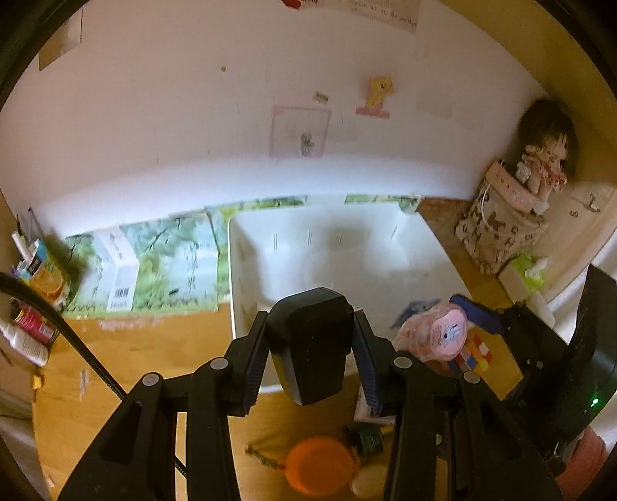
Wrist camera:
### Kindly provide the distance between the printed fabric bag seen at x=496, y=231 and the white plastic bin seen at x=247, y=269. In inches, please. A rough figure will do.
The straight-line distance between the printed fabric bag seen at x=496, y=231 and the white plastic bin seen at x=247, y=269 is 19 inches.

### Checking: how far is the printed fabric bag seen at x=496, y=231 from my camera right now in inches? A rough figure will do.
The estimated depth of the printed fabric bag seen at x=496, y=231 from the camera is 14 inches.

### What's the depth of the white plastic bin seen at x=247, y=269 in this frame in inches? A rough figure will do.
Along the camera's viewing axis, the white plastic bin seen at x=247, y=269 is 14 inches out.

### How far away does the surface at x=247, y=189 sit from the point where this was shot in inches? A rough figure will do.
The distance between the lens and the surface at x=247, y=189 is 12 inches.

